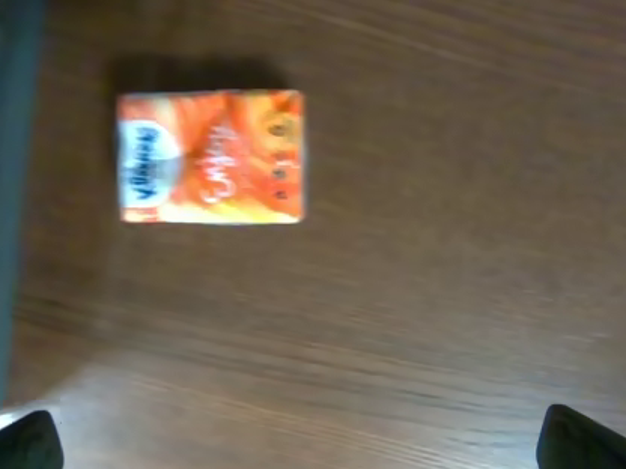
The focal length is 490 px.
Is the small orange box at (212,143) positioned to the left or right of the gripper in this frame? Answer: left
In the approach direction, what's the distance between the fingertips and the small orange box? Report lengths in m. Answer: roughly 0.124 metres
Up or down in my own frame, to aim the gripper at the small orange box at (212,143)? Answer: up
